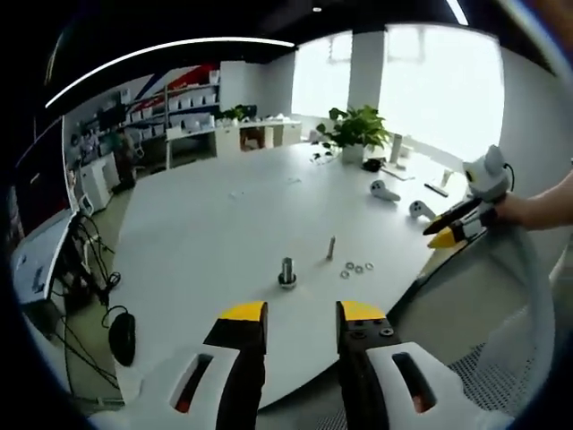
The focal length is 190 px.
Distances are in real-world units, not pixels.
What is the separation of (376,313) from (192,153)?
194.24 inches

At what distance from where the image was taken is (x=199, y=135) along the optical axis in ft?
13.179

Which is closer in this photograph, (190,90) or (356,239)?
(356,239)

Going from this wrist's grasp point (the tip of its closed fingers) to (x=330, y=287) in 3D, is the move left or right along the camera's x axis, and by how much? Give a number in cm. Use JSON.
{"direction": "right", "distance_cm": 6.3}

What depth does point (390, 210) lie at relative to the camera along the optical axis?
61.6cm

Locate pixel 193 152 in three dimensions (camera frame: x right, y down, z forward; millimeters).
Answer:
(-2618, -1625, 3954)

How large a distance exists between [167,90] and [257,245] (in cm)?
565.2

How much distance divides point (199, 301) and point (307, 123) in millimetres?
3985

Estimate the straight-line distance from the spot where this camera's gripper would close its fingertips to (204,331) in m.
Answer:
0.246

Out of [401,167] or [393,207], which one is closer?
[393,207]

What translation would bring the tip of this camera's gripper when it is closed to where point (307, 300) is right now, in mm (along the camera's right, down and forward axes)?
(17, 99, 200)

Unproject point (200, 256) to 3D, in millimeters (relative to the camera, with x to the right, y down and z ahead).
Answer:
(-232, 89, 392)

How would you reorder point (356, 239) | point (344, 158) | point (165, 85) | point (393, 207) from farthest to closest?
point (165, 85), point (344, 158), point (393, 207), point (356, 239)

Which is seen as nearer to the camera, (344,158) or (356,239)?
(356,239)

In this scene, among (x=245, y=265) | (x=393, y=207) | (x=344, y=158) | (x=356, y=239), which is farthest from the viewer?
(x=344, y=158)

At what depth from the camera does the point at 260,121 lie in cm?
315.7

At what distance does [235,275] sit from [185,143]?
16.284 ft

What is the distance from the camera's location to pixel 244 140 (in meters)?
3.685

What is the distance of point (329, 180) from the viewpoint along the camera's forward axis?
808 mm

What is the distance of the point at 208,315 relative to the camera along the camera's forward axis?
0.906 ft

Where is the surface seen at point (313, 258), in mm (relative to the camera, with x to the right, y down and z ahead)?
(31, 89, 415)

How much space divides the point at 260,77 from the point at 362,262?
5.765 meters

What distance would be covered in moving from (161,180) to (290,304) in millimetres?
908

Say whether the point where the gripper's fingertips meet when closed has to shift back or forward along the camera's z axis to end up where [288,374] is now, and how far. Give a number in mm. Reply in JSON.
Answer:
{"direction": "forward", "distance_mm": 82}

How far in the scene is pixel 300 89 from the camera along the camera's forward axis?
3455 millimetres

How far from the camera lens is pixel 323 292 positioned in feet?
1.115

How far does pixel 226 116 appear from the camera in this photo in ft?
9.410
